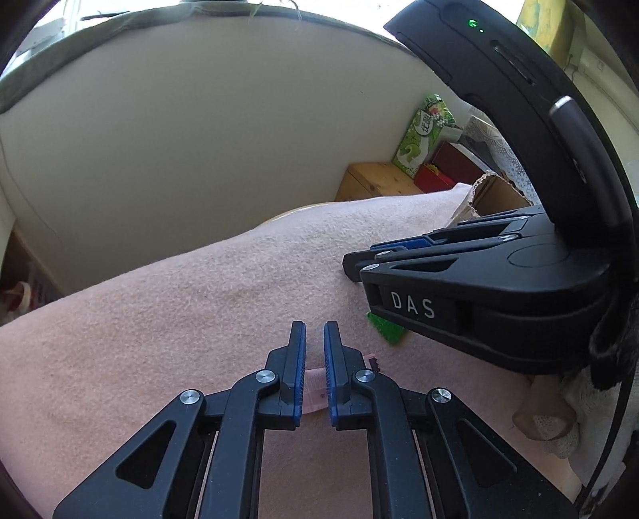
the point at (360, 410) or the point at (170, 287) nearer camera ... The point at (360, 410).
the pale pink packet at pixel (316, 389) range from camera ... 11 centimeters.
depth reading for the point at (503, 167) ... 81 centimeters.
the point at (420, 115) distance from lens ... 66 centimeters.
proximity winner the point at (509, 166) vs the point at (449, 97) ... The point at (449, 97).
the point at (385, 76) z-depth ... 50 centimeters.
